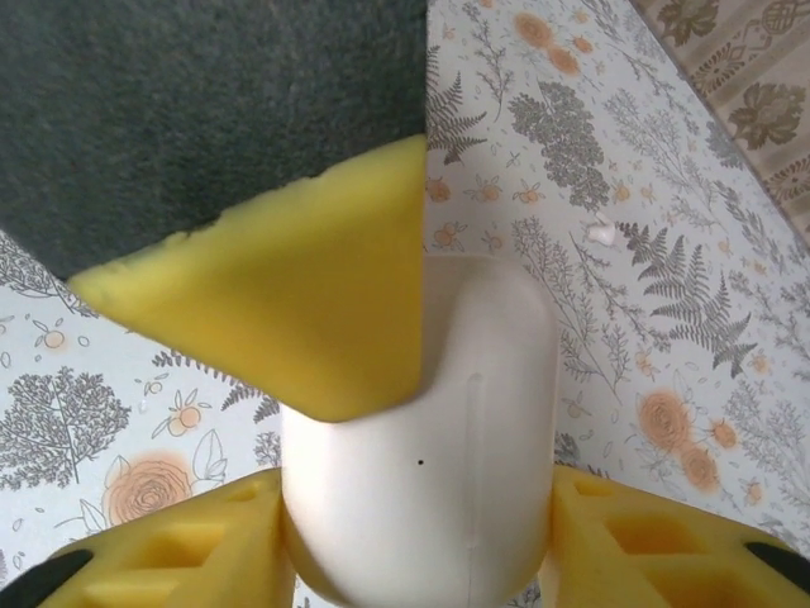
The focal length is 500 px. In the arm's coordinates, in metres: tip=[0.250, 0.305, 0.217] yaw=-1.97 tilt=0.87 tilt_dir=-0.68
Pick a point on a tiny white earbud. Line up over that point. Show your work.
Tiny white earbud: pixel (604, 234)
Where the gripper would land: (414, 492)
Offset right in the picture ≈ 0.231 m
Offset up in the picture ≈ 0.198 m
Picture right, in the arm's axes = (cos(yaw), sin(yaw)) = (cos(-1.97), sin(-1.97)) = (-0.389, -0.921)
Picture up, in the arm's axes = (-sin(yaw), cos(yaw)) = (0.921, -0.389)
Move = offset right × picture right + offset up × picture up = 0.231 × (-0.389, -0.921) + 0.198 × (0.921, -0.389) = (0.092, -0.290) m
Goal = tip + move = (0.250, 0.305) + (0.092, -0.290) = (0.342, 0.015) m
Length of the move = √(0.092² + (-0.290)²) = 0.304 m
Lined up before moving (within 0.02 m)? 0.304 ≥ 0.02, so no
